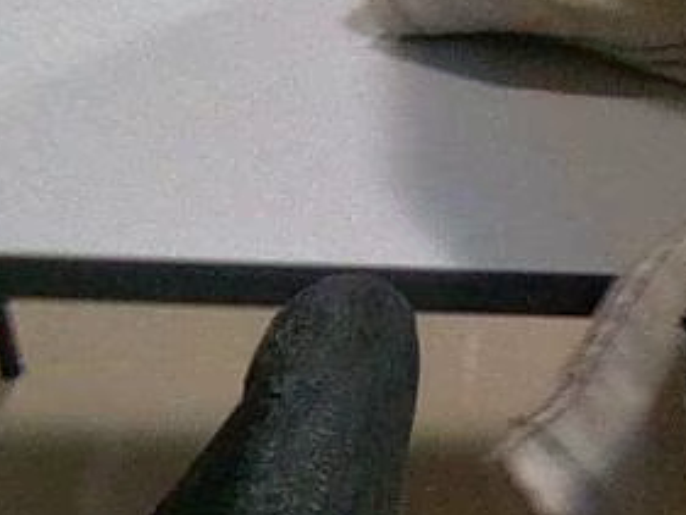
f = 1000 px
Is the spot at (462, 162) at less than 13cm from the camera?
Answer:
No
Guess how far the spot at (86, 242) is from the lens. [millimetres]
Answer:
287mm
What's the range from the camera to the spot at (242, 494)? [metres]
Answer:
0.064m
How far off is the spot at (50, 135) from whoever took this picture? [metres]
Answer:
0.324m
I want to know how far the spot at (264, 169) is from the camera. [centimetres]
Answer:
31.4cm
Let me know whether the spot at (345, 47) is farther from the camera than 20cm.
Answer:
Yes
